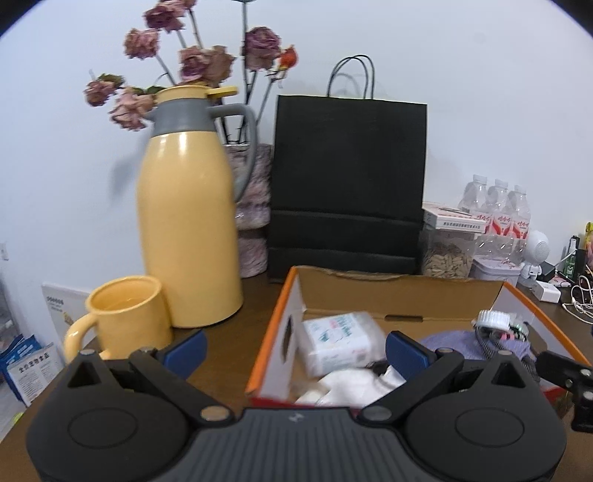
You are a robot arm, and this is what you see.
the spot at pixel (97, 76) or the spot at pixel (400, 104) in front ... The spot at pixel (400, 104).
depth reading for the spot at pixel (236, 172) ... 413 mm.
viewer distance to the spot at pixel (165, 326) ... 288 mm.
